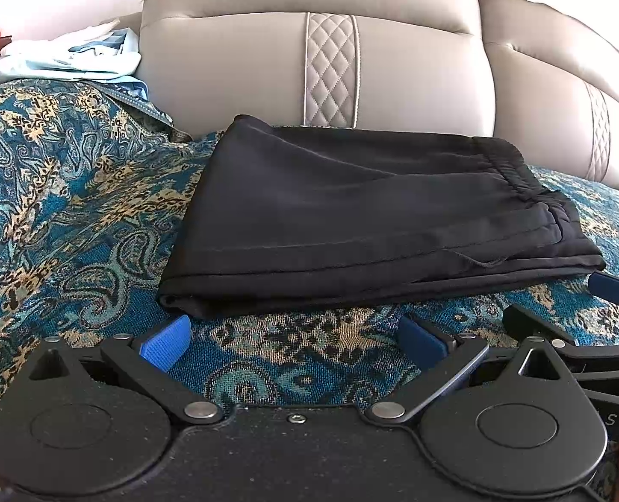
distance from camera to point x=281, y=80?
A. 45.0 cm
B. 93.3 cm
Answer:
A
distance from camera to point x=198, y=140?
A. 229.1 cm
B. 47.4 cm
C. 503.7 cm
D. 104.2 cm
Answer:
B
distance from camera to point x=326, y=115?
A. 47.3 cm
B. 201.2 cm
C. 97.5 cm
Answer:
A
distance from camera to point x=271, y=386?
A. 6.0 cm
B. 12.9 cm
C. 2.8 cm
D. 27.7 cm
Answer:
B
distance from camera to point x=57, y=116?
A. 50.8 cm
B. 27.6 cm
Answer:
B
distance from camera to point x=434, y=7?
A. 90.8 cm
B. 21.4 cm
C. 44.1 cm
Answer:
C
